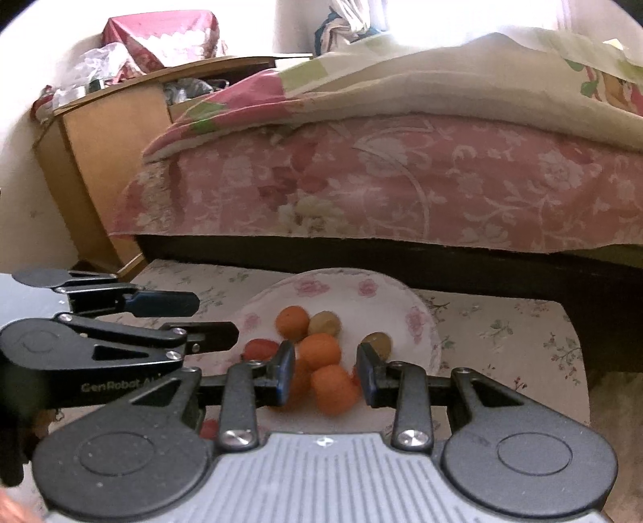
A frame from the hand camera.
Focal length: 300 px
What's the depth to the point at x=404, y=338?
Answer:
About 237 millimetres.
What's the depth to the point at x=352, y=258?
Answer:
About 305 millimetres.
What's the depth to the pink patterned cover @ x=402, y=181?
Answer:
About 249 millimetres.
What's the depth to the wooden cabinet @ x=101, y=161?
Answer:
About 601 millimetres.
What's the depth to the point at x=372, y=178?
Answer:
About 259 millimetres.
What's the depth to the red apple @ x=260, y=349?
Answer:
About 232 millimetres.
